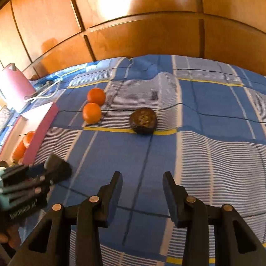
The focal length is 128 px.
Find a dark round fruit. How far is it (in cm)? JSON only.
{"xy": [143, 120], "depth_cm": 17.4}
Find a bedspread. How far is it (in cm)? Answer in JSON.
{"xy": [228, 161], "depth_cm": 13.4}
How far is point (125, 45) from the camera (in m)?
0.345
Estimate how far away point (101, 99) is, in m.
0.237
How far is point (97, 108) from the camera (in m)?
0.208
